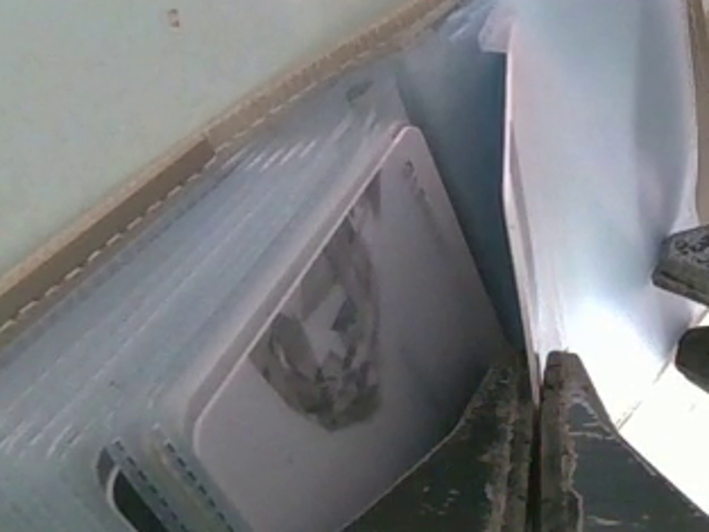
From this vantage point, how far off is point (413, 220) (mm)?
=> 124 millimeters
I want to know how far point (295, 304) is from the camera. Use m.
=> 0.111 meters
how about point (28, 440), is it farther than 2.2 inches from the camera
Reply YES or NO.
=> YES
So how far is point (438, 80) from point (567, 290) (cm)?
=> 5.6 centimeters
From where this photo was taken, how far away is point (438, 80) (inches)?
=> 5.1 inches
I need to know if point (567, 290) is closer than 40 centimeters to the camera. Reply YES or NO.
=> YES
